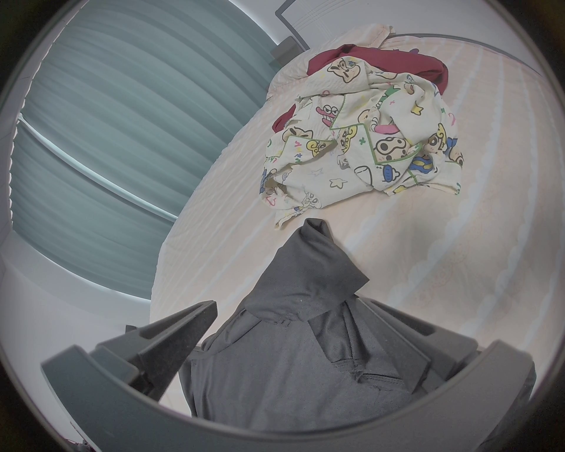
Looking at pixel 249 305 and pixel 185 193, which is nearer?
pixel 249 305

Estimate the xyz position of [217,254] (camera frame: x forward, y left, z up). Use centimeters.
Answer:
(37.6, 16.9, -7.5)

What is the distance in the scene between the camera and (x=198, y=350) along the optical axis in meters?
0.247

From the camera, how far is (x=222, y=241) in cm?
38.8

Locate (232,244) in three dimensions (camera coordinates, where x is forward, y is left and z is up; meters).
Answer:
(0.344, 0.114, -0.041)

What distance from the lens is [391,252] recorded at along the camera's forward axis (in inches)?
5.48

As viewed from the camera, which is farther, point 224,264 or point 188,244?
point 188,244

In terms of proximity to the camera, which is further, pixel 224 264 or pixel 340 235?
pixel 224 264

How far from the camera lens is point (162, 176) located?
1073 mm

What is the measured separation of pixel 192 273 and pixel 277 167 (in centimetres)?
43.5

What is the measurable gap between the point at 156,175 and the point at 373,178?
1.523 m

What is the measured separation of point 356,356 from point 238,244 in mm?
286

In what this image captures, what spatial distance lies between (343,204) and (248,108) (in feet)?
4.386

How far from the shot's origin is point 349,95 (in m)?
0.168

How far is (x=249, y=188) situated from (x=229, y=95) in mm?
1132

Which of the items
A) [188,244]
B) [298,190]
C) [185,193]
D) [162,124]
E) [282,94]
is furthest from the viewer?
[185,193]

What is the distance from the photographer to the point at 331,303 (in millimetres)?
137

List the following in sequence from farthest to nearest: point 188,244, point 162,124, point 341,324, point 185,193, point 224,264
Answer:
1. point 185,193
2. point 162,124
3. point 188,244
4. point 224,264
5. point 341,324

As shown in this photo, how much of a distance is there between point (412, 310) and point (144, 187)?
5.507ft

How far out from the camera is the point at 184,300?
0.415 metres

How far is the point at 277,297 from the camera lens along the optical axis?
0.570ft

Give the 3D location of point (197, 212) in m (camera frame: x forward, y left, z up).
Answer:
(0.671, 0.401, 0.064)

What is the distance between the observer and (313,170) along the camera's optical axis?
21.6cm
